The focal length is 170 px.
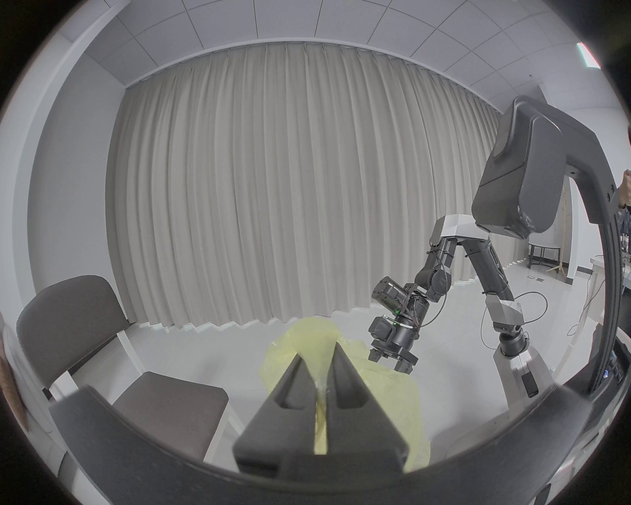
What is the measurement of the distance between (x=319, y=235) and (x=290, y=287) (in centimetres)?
51.0

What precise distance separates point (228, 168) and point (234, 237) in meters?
0.588

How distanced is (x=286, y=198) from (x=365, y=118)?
38.66 inches

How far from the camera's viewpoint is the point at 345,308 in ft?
4.940

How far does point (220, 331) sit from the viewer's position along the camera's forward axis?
1342 millimetres

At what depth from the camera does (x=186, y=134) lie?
44.12 inches

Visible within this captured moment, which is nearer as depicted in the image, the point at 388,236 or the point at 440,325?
the point at 440,325

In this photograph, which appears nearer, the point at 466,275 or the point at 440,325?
the point at 440,325

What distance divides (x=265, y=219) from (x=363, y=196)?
2.675ft

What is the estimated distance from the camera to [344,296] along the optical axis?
1.483 meters

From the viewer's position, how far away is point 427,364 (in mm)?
778

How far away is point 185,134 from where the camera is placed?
1.110 metres

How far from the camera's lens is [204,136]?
44.82 inches

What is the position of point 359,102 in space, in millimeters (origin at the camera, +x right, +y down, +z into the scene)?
(385, -1306, 1153)

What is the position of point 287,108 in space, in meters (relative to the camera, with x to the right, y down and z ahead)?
(-0.232, -1.186, 1.136)

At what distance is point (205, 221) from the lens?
1254 millimetres

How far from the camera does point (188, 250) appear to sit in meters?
1.272

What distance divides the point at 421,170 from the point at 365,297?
1279mm

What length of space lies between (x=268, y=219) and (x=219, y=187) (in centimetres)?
48.9

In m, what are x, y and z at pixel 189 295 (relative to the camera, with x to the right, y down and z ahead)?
(-1.130, 0.392, 1.292)

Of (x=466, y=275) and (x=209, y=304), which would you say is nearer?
(x=209, y=304)
